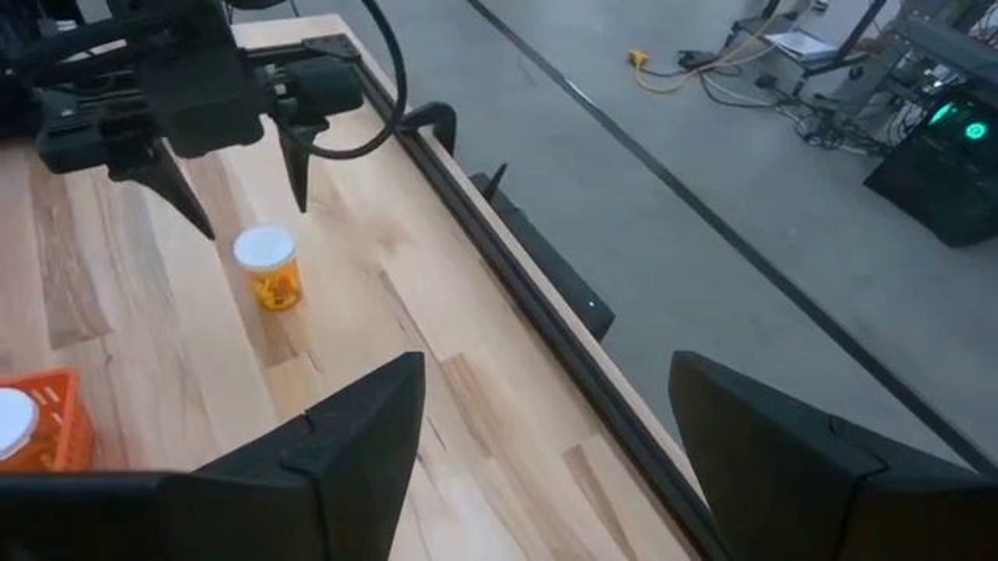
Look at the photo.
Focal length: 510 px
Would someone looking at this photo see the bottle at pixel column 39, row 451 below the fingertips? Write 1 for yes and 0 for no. 1
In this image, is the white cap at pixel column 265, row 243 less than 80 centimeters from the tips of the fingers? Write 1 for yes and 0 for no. 1
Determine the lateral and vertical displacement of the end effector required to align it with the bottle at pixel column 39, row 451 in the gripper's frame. 31.6 centimeters left / 16.5 centimeters down
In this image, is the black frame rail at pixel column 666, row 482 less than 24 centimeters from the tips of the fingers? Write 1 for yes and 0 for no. 0
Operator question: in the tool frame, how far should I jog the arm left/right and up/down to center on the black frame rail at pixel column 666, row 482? 11.7 centimeters right / 22.2 centimeters down
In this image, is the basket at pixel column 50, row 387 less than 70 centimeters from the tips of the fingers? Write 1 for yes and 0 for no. 1
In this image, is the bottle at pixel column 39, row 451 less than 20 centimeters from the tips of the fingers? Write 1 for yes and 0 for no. 0
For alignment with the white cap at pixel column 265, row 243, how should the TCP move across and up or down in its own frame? 19.7 centimeters left / 5.5 centimeters down
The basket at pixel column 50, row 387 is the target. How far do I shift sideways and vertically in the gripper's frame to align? 30.2 centimeters left / 12.1 centimeters down
